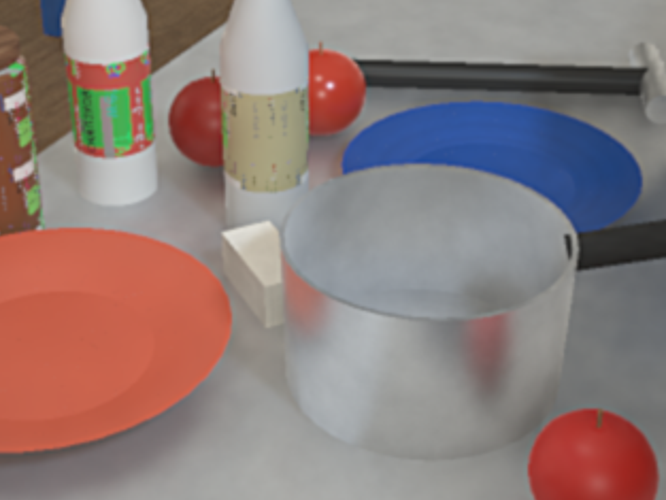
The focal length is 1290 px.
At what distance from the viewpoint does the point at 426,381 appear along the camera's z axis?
692mm

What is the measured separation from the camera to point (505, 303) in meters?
0.834

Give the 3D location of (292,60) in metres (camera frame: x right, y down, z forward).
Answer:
(-0.027, -0.125, 0.847)

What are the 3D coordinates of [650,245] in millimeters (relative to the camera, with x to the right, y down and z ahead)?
(178, -3, 733)

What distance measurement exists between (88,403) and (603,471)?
29.8cm

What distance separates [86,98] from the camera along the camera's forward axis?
91.2 cm

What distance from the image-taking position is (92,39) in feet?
2.902

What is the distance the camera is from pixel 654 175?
39.28 inches

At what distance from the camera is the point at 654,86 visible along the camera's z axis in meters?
1.076

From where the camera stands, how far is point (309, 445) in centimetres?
73.2

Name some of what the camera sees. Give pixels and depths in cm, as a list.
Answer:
- pot [467,269]: 84.1 cm
- hammer [537,79]: 110.5 cm

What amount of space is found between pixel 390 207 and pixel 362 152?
17.9cm

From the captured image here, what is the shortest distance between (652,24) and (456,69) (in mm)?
260

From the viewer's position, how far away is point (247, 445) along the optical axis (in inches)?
28.82

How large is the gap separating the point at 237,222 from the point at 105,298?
11.8cm
